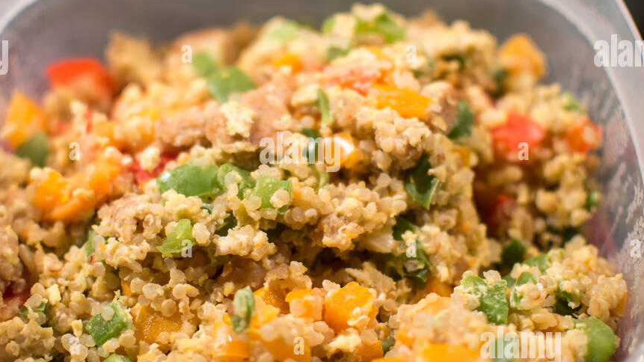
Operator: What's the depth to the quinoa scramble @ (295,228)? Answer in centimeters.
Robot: I'd say 24.1 centimeters.
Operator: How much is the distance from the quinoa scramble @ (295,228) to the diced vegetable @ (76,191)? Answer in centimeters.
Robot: I'd say 4.4 centimeters.
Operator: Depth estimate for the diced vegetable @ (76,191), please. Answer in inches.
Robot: Around 9.8 inches.
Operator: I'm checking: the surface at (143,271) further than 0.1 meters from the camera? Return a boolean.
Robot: true
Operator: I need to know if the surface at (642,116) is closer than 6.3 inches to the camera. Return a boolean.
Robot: false
